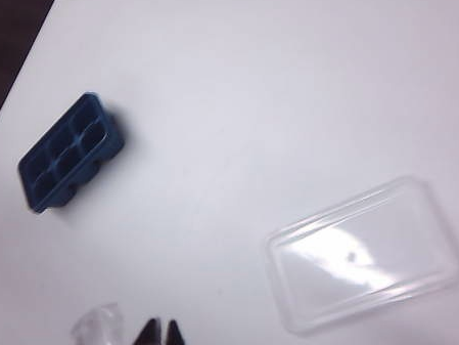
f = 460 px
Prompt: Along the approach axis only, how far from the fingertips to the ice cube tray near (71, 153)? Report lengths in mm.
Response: 307

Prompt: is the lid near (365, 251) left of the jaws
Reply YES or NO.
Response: NO

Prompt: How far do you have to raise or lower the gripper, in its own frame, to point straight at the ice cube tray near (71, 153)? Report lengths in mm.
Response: down 153

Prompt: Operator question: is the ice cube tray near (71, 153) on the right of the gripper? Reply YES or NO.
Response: NO

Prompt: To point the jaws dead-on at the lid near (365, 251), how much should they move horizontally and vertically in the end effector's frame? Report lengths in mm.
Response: right 106; down 126

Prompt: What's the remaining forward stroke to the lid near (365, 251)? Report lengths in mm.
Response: 154

